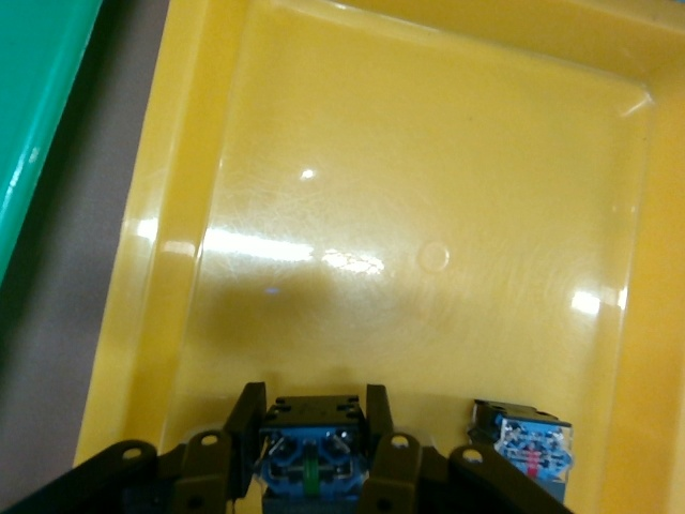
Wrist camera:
### Distance from camera to the spot at pixel (142, 460): does it exceed 0.19 m?
(1) No (2) Yes
1

### Determine the additional camera distance of the spot at pixel (199, 176) over the spot at pixel (316, 468).
(1) 0.125 m (2) 0.074 m (3) 0.044 m
3

### What is the depth value of the button at (310, 448)?
(1) 0.133 m (2) 0.406 m (3) 0.076 m (4) 0.233 m
1

